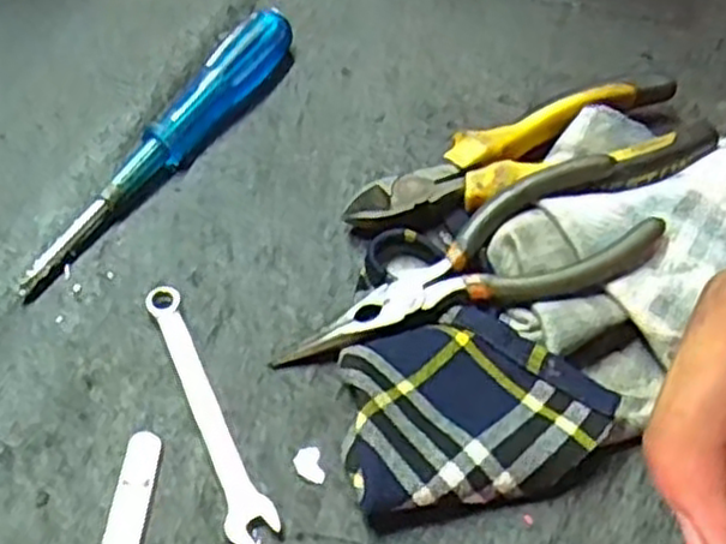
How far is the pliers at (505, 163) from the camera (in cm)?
36.4
